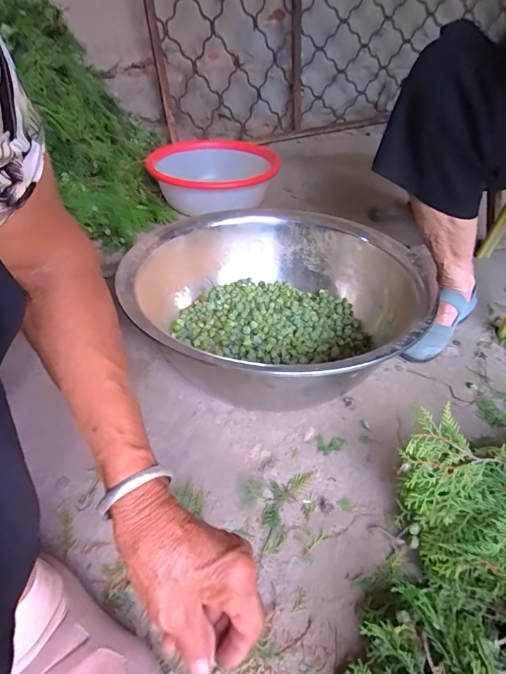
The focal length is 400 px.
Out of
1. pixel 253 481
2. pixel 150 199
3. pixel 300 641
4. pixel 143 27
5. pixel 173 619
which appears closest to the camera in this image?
pixel 173 619

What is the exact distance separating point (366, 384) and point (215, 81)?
1332mm

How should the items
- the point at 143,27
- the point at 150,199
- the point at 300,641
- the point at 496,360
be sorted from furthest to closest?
the point at 143,27 > the point at 150,199 > the point at 496,360 > the point at 300,641

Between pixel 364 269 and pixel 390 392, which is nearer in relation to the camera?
pixel 390 392

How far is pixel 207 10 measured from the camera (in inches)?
53.81

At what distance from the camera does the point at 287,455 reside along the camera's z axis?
1.701ft

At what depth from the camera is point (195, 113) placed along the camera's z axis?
1443 mm

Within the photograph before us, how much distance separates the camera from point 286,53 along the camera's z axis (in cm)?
148.3

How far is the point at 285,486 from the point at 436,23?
5.770 feet

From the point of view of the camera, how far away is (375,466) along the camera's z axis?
506mm

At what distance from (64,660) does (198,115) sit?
1.563 metres

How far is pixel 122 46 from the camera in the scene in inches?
51.28

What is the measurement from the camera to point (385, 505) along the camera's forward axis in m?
0.465

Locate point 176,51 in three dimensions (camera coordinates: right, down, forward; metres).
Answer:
(-0.268, -0.998, 1.383)

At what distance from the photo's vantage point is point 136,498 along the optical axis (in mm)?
255

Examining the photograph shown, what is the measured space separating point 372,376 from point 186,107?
4.220 ft

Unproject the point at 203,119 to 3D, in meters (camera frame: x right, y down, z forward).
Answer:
(-0.182, -0.795, 1.444)

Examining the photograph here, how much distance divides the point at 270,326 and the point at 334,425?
20.3 centimetres

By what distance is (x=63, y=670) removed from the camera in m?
0.297

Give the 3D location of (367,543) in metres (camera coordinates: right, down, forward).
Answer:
(0.126, 0.227, 0.434)

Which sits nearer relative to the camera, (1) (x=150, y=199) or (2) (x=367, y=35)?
(1) (x=150, y=199)

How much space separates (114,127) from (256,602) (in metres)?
1.244

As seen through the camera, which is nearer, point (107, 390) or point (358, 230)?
point (107, 390)
